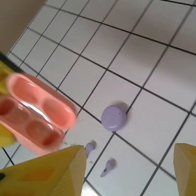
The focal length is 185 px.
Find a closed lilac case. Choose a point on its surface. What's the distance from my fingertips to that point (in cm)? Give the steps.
Where the fingertips would meet: at (129, 153), depth ≈ 9.3 cm
Closed lilac case: at (114, 117), depth ≈ 33.8 cm
Ahead = object depth - fingertip depth = 33.8 - 9.3 = 24.5 cm
Right of the fingertips ≈ -2.2 cm
Down from the fingertips ≈ 2.3 cm
Distance = √(ahead² + right² + down²) = √(24.5² + (-2.2)² + 2.3²) = 24.7 cm
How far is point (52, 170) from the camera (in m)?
0.068
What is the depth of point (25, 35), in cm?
61.8
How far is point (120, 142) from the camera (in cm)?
33.6
